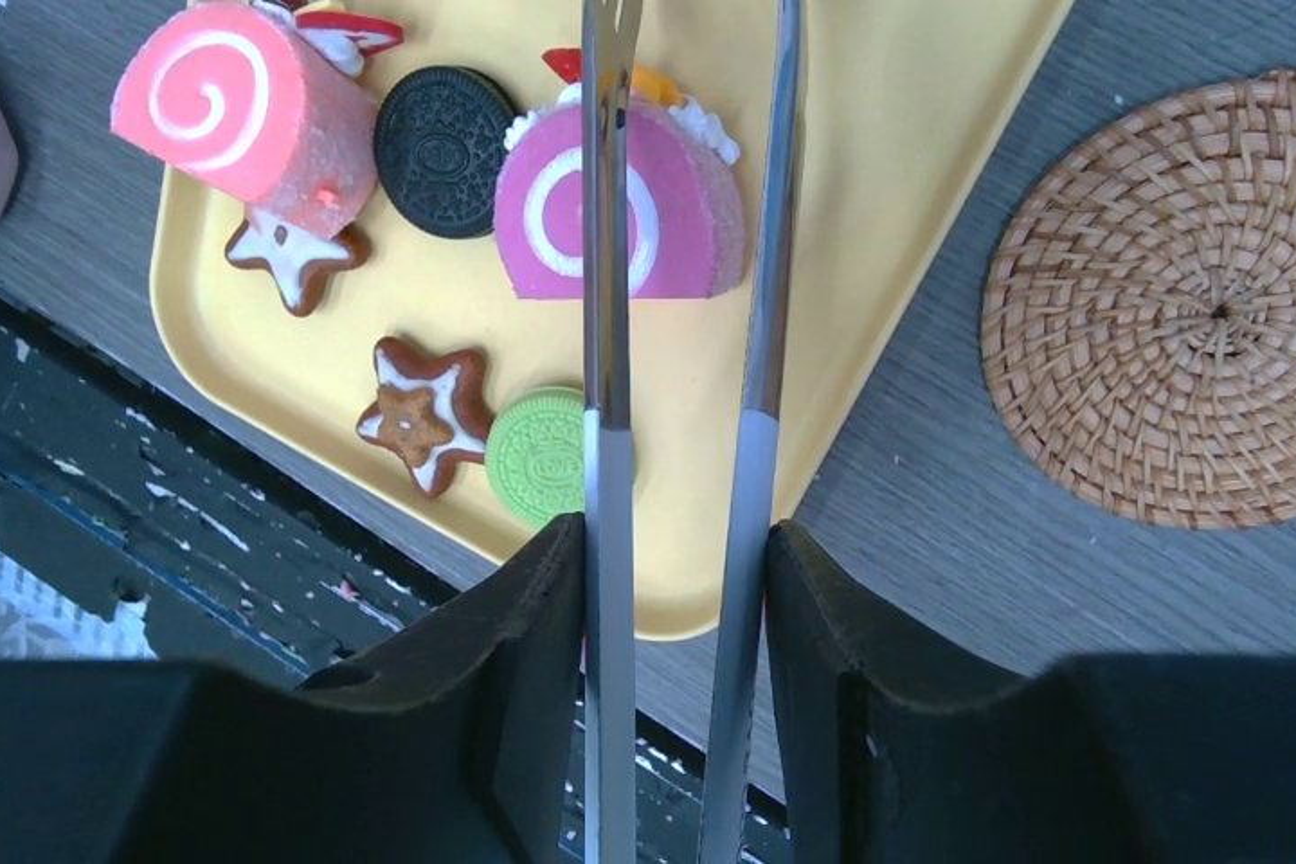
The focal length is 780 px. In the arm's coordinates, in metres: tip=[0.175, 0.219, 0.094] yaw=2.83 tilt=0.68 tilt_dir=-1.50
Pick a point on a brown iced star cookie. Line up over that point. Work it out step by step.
Brown iced star cookie: pixel (425, 418)
Where the gripper would land: (757, 436)
Offset right in the picture ≈ -0.098 m
Offset up in the picture ≈ 0.003 m
Picture right, in the arm's axes = (cos(yaw), sin(yaw)) = (cos(2.83), sin(2.83)) = (-0.952, 0.307)
Picture up, in the arm's axes = (-sin(yaw), cos(yaw)) = (-0.307, -0.952)
Move = offset right × picture right + offset up × picture up = -0.098 × (-0.952, 0.307) + 0.003 × (-0.307, -0.952) = (0.092, -0.033) m
Goal = tip + move = (0.175, 0.219) + (0.092, -0.033) = (0.267, 0.186) m
Length of the move = √(0.092² + (-0.033)²) = 0.098 m
Lined up before the move (within 0.02 m)? 0.098 ≥ 0.02, so no
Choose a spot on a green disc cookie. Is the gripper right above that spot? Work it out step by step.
Green disc cookie: pixel (537, 431)
Where the gripper would land: (757, 436)
Offset right in the picture ≈ -0.063 m
Offset up in the picture ≈ 0.001 m
Picture right, in the arm's axes = (cos(yaw), sin(yaw)) = (cos(2.83), sin(2.83)) = (-0.952, 0.307)
Picture up, in the arm's axes = (-sin(yaw), cos(yaw)) = (-0.307, -0.952)
Move = offset right × picture right + offset up × picture up = -0.063 × (-0.952, 0.307) + 0.001 × (-0.307, -0.952) = (0.060, -0.020) m
Goal = tip + move = (0.175, 0.219) + (0.060, -0.020) = (0.235, 0.199) m
Length of the move = √(0.060² + (-0.020)²) = 0.063 m
Lined up (within 0.02 m)? 0.063 ≥ 0.02, so no
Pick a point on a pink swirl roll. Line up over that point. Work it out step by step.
Pink swirl roll: pixel (240, 107)
Where the gripper would land: (757, 436)
Offset right in the picture ≈ -0.126 m
Offset up in the picture ≈ 0.089 m
Picture right, in the arm's axes = (cos(yaw), sin(yaw)) = (cos(2.83), sin(2.83)) = (-0.952, 0.307)
Picture up, in the arm's axes = (-sin(yaw), cos(yaw)) = (-0.307, -0.952)
Move = offset right × picture right + offset up × picture up = -0.126 × (-0.952, 0.307) + 0.089 × (-0.307, -0.952) = (0.093, -0.123) m
Goal = tip + move = (0.175, 0.219) + (0.093, -0.123) = (0.268, 0.096) m
Length of the move = √(0.093² + (-0.123)²) = 0.154 m
Lined up before the move (within 0.02 m)? 0.154 ≥ 0.02, so no
